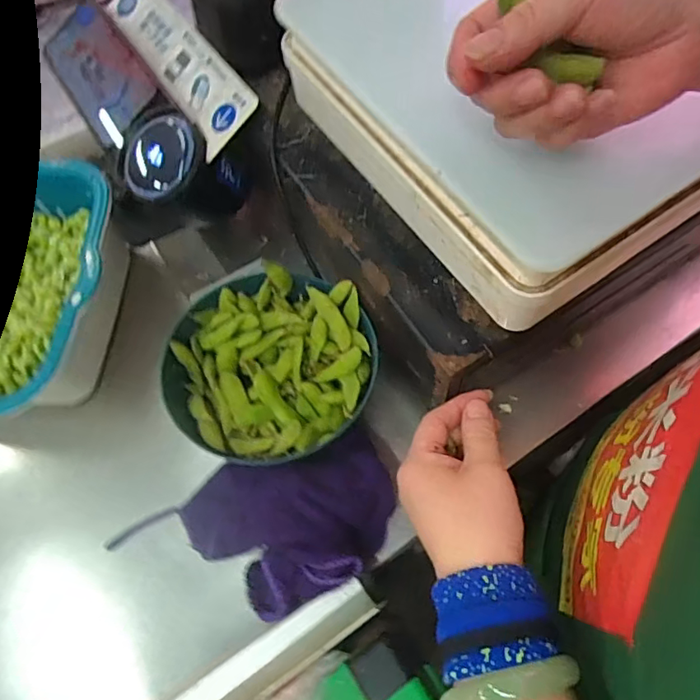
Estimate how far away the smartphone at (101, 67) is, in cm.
46.7
